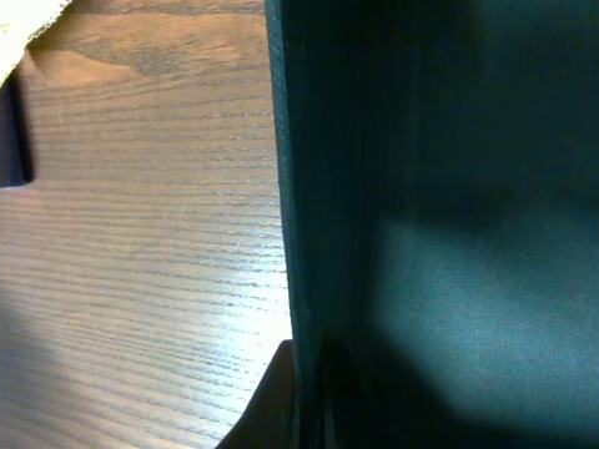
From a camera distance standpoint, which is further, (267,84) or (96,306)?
(96,306)

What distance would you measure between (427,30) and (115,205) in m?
0.138

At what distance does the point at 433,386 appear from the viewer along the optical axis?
141 mm

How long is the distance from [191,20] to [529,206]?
0.132m

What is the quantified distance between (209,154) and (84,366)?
0.124 metres

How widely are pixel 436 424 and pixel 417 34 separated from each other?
13.2cm

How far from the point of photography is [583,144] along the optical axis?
4.50 inches

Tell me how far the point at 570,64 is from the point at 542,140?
0.022m

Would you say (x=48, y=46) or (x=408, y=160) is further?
(x=48, y=46)

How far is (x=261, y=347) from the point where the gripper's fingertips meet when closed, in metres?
0.068

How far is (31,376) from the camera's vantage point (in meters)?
0.209

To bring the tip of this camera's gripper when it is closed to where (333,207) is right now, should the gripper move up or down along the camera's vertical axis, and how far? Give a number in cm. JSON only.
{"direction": "up", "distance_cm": 4.0}

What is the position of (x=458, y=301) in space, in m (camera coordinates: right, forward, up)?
(0.053, 0.133, -0.025)

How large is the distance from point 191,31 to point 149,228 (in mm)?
79

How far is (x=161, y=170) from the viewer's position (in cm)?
16.2

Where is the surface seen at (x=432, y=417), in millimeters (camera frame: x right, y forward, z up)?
(47, 143, -68)

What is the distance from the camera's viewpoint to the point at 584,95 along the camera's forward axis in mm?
112

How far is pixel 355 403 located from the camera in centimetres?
6.7

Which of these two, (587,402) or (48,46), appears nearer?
(587,402)

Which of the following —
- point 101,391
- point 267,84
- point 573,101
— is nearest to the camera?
point 573,101

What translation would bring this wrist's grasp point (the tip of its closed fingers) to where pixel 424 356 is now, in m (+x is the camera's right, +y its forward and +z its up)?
(0.042, 0.045, -0.011)

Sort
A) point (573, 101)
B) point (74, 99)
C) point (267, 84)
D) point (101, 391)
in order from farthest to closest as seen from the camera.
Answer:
point (101, 391) → point (74, 99) → point (267, 84) → point (573, 101)

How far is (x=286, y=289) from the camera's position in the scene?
152 mm

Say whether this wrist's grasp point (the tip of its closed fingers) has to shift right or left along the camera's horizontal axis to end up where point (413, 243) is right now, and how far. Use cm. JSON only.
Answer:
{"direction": "right", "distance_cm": 3.7}

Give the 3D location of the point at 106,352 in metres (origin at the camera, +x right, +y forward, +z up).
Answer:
(-0.089, 0.189, -0.059)

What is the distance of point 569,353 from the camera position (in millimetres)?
124

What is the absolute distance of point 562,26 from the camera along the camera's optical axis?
0.111 meters
